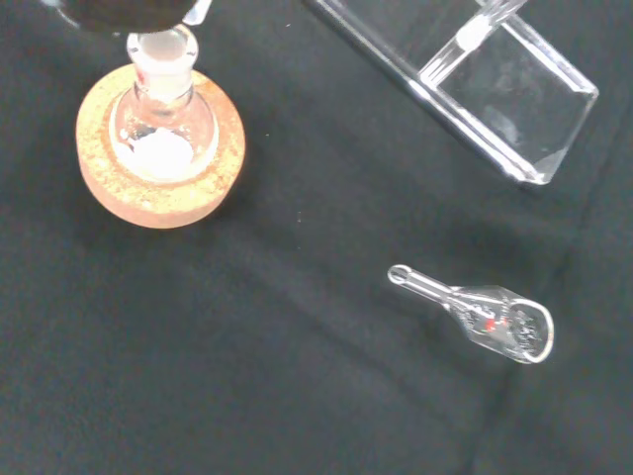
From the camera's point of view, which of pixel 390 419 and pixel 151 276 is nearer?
pixel 151 276

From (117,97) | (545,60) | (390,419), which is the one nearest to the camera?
(117,97)

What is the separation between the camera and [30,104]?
303mm

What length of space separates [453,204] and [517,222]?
0.156ft

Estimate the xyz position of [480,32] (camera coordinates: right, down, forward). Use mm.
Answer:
(108, -139, 409)

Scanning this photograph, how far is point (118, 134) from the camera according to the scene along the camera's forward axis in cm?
28.2

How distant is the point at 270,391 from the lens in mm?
311

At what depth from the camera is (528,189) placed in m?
0.40

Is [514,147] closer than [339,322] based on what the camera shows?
No

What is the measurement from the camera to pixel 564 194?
0.41 metres

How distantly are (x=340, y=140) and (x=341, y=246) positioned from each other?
0.07 meters

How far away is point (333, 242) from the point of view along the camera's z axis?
342 millimetres

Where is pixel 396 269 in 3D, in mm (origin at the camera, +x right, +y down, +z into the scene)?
(44, 18, 348)

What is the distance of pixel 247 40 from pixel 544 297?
9.48 inches

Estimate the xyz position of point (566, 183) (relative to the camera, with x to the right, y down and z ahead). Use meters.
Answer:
(0.167, -0.037, 0.412)

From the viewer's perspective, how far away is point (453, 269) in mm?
365

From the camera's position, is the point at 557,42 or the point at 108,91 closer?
the point at 108,91

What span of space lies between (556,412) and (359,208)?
0.17m

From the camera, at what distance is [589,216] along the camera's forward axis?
412 millimetres

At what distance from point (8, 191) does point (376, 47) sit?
0.748 feet

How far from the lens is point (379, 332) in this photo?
340mm

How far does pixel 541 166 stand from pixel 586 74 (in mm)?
91

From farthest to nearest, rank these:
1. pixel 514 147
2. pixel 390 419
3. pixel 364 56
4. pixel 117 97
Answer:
pixel 514 147 > pixel 364 56 > pixel 390 419 > pixel 117 97
